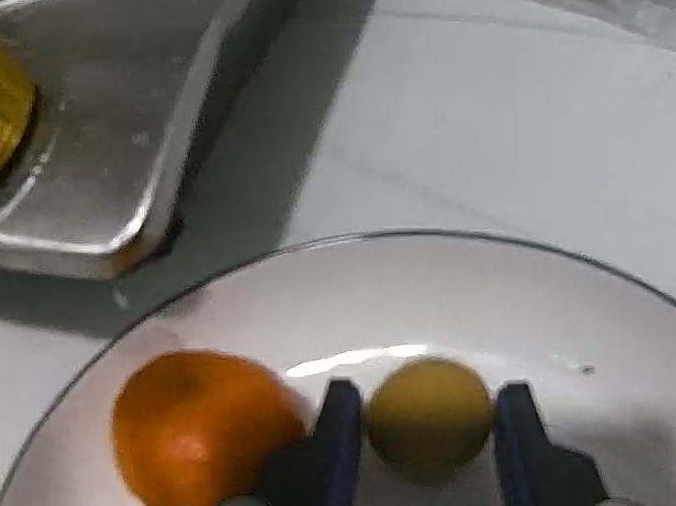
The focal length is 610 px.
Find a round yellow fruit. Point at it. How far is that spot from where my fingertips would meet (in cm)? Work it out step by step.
Where the fingertips would meet: pixel (420, 407), depth ≈ 13.1 cm
Round yellow fruit: pixel (428, 417), depth ≈ 11.0 cm
Forward = object depth − fingertip depth = 11.0 − 13.1 = -2.1 cm
Right of the fingertips ≈ 0.1 cm
Down from the fingertips ≈ -0.4 cm
Total distance = √(forward² + right² + down²) = √((-2.1)² + 0.1² + (-0.4)²) = 2.1 cm
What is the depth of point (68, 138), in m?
0.115
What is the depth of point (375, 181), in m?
0.203
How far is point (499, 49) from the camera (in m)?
0.254
